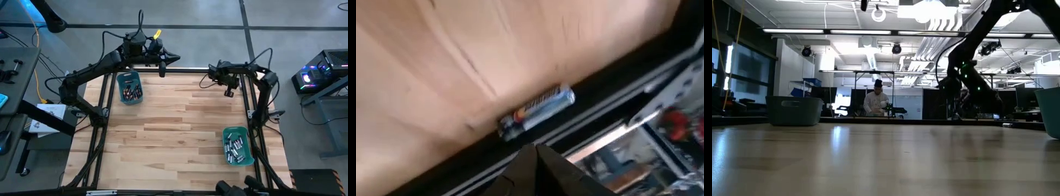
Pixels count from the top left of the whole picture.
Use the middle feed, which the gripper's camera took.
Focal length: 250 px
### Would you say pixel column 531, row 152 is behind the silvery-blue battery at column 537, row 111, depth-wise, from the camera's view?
No.

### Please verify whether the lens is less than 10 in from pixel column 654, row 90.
Yes.

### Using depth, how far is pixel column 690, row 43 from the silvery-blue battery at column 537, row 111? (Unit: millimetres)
104 mm.

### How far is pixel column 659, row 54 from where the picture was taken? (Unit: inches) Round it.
6 in.

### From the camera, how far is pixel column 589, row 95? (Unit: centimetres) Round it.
16 cm.

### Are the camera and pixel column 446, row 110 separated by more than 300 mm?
No.

